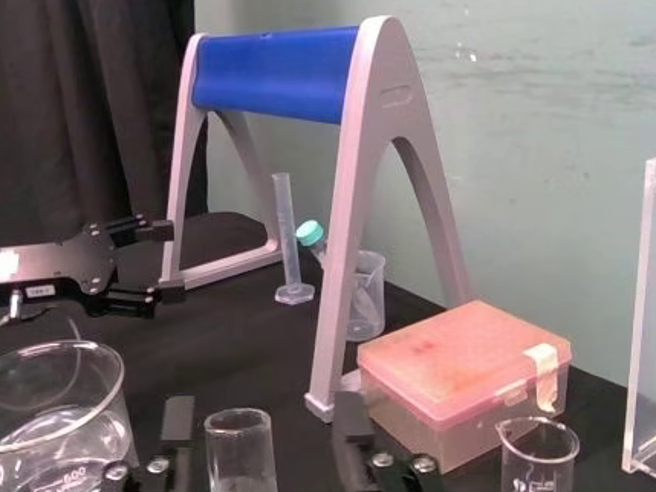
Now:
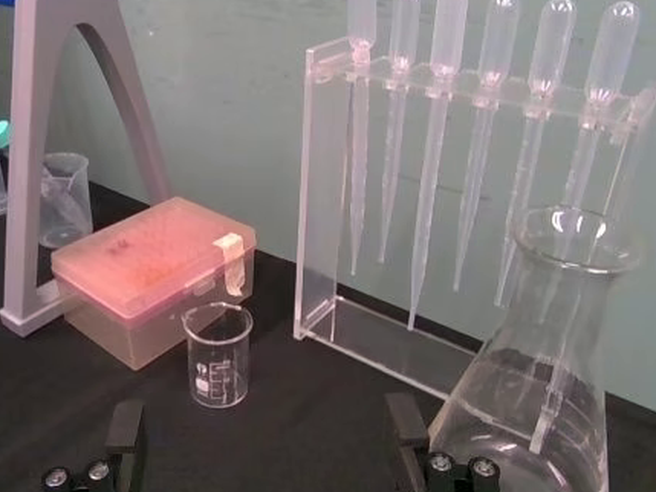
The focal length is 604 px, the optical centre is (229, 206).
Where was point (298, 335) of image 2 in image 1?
[629, 467]
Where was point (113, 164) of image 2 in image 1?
[387, 258]
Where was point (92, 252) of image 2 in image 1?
[397, 349]
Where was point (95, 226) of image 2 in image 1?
[389, 323]
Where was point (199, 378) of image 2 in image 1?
out of view
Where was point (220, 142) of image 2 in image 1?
[506, 242]
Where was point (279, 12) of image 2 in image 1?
[579, 110]
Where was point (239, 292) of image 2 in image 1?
[551, 408]
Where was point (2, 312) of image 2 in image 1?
[307, 396]
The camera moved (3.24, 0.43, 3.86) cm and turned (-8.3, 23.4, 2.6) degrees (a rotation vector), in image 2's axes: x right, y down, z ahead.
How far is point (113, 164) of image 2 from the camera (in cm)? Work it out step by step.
In image 1: (387, 258)
Lens distortion: small
With the camera's turn undone = (387, 258) rotated by (8.3, -23.4, -2.6) degrees = (136, 168)
Parallax in x = 136 - 113 = 23 px
Pixels from centre = 136 - 229 = -93 px
Depth = (focal length * move right - pixels from centre * move ahead) / parallax = (604 * 3.24 - (-93) * 3.86) / 23 = (1956.96 - (-358.98)) / 23 = 2315.94 / 23 = 100.7 cm
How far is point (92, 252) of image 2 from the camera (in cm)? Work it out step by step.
In image 1: (397, 349)
Lens distortion: small
With the camera's turn undone = (397, 349) rotated by (8.3, -23.4, -2.6) degrees = (148, 253)
Parallax in x = 148 - 92 = 56 px
Pixels from centre = 148 - 229 = -81 px
Depth = (focal length * move right - pixels from centre * move ahead) / parallax = (604 * 3.24 - (-81) * 3.86) / 56 = (1956.96 - (-312.66)) / 56 = 2269.62 / 56 = 40.5 cm
